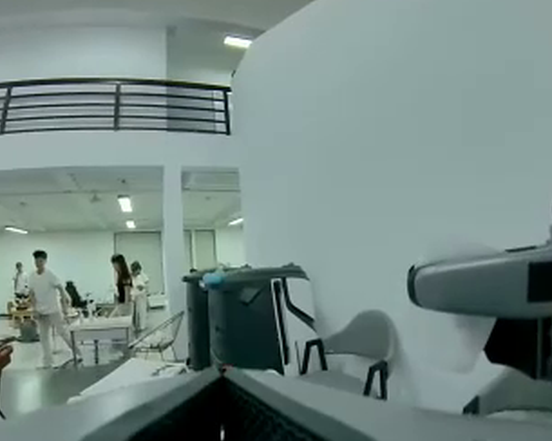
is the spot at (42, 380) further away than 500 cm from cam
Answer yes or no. no
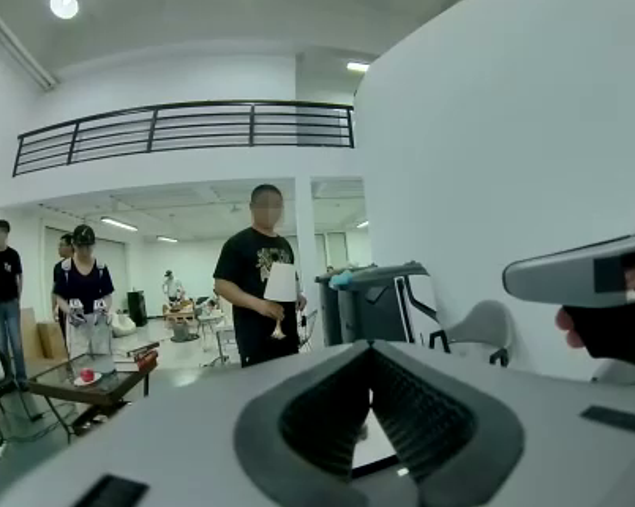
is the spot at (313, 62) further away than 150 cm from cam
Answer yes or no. yes
